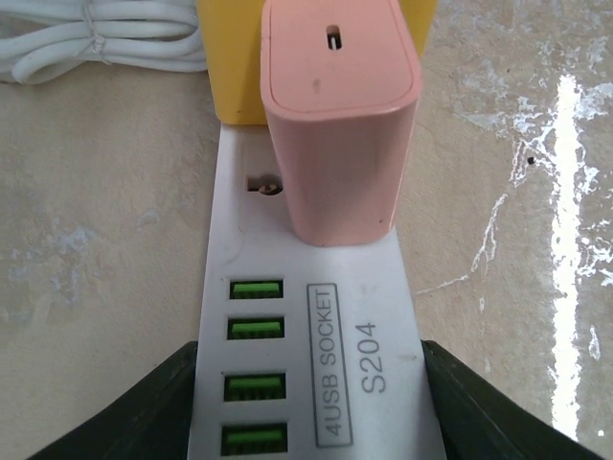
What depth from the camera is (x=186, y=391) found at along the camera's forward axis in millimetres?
73

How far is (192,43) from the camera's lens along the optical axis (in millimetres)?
194

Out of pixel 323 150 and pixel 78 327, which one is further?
pixel 78 327

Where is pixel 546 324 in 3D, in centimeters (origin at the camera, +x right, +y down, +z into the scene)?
(9.4, 3.7, 14.5)

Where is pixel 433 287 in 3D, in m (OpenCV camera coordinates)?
(0.053, 0.024, 0.156)

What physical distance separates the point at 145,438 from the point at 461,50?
182 millimetres

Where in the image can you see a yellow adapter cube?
(230,67)

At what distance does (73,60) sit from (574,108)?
25.4 cm

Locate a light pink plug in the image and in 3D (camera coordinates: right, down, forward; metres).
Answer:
(335, 115), at (0.004, -0.018, 0.060)

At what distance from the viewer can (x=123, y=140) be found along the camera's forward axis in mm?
200

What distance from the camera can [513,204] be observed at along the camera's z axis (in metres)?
0.15

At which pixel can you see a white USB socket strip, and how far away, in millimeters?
(316, 316), 85 millimeters

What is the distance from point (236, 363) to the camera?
79 mm

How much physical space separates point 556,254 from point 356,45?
0.13 metres

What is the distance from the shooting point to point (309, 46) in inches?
2.68

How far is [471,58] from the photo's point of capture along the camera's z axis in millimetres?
164

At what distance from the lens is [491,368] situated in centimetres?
14.8

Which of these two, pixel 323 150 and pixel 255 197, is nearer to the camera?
pixel 323 150
